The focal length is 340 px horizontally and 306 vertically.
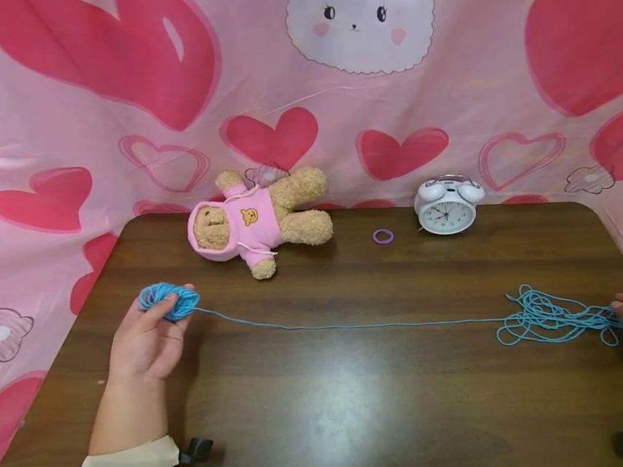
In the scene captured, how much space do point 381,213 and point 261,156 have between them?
28.2cm

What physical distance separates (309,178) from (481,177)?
328 millimetres

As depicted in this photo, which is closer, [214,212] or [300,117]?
[300,117]

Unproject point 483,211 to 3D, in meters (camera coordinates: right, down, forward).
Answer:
(0.370, -0.053, 0.692)

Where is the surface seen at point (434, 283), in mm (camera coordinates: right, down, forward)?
(222, 101, 594)

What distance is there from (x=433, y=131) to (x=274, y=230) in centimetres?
33.1

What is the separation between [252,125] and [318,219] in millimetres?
197

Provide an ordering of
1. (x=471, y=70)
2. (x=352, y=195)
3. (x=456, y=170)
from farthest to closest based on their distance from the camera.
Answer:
1. (x=352, y=195)
2. (x=456, y=170)
3. (x=471, y=70)

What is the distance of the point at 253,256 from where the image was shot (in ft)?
2.08

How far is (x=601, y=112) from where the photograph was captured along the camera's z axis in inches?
18.95

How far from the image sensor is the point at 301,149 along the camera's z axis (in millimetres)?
606

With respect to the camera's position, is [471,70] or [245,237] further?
[245,237]

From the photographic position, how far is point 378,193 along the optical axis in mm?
659

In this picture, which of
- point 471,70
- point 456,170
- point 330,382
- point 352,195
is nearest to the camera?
point 471,70

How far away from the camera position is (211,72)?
444 millimetres

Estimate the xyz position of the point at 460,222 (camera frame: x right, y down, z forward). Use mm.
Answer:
(285, -25, 618)

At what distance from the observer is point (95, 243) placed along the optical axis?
688mm

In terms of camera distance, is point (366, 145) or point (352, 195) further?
point (352, 195)

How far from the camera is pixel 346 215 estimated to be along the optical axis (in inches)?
28.64

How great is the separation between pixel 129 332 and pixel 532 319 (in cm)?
60.1

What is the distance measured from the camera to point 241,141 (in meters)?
0.58

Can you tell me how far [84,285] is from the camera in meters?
0.66

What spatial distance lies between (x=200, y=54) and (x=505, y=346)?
0.63 meters
